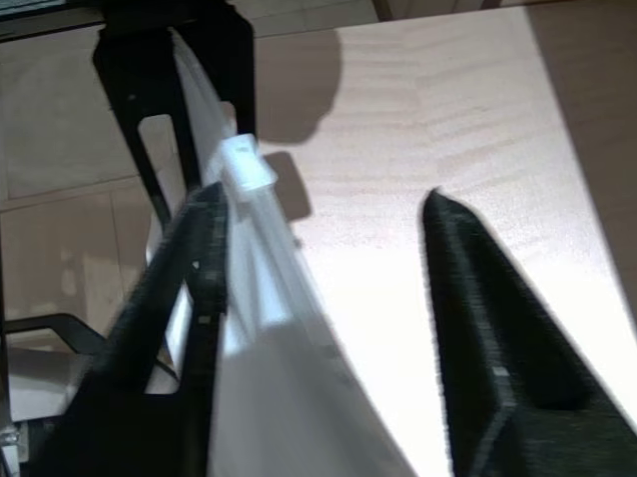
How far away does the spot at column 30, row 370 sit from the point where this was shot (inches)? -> It's about 31.7 inches away.
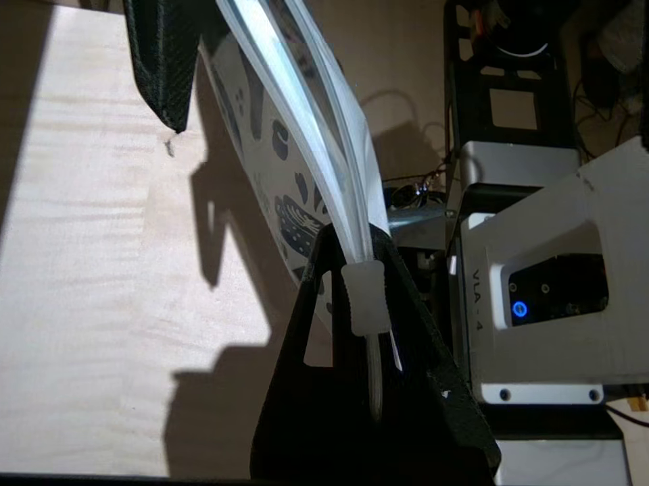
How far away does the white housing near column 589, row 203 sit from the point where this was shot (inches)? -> It's about 11.9 inches away.
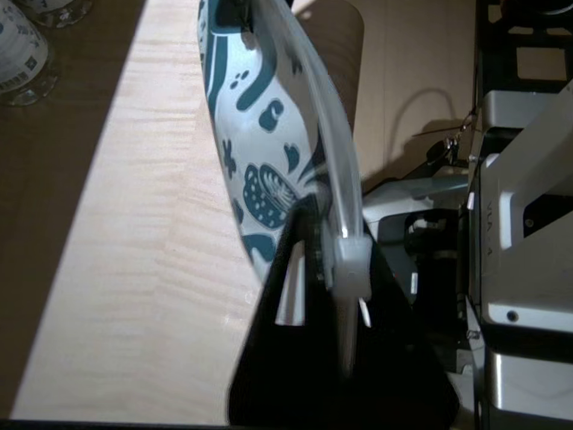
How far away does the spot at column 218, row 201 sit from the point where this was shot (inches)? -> It's about 12.2 inches away.
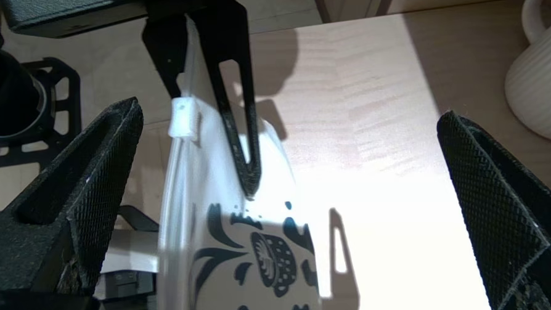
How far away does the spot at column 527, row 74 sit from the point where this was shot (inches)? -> It's about 13.0 inches away.
